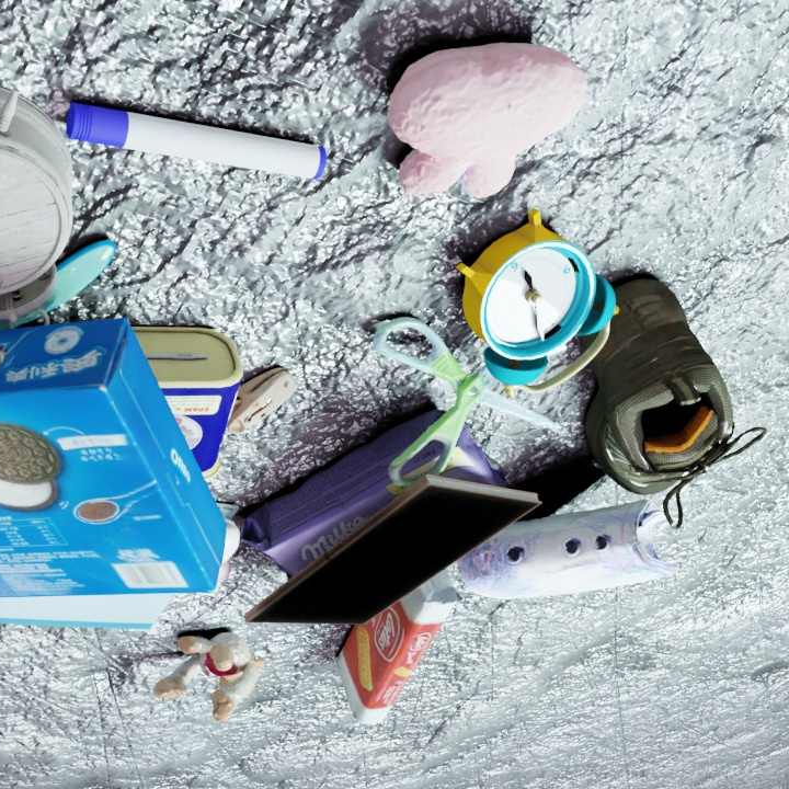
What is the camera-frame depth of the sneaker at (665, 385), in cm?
75.7
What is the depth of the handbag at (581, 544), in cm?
86.8
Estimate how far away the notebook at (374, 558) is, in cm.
79.4
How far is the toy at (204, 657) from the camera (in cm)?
94.6
